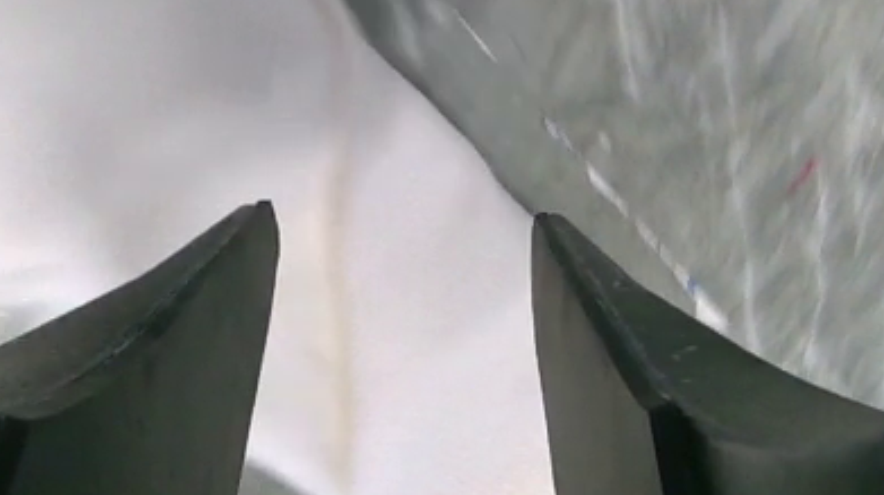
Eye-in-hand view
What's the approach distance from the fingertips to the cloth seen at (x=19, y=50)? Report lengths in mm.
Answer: 23 millimetres
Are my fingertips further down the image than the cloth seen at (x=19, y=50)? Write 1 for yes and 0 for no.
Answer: 1
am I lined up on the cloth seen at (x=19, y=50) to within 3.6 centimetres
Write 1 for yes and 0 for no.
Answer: 0
